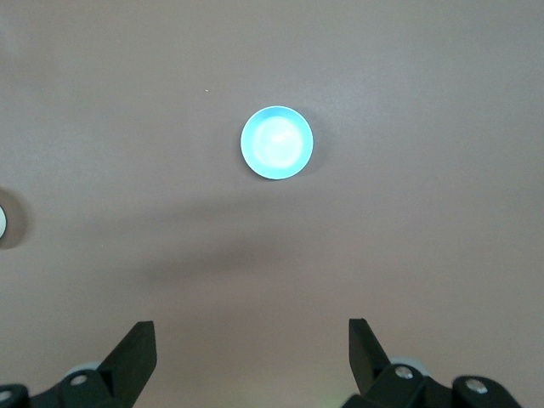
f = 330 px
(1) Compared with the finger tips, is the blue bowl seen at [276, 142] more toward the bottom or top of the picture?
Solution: top
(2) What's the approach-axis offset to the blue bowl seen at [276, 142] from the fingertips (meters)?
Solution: 0.433 m
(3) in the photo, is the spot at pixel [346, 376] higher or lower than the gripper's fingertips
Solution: lower
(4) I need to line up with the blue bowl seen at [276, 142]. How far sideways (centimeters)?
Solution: 1.9 cm right
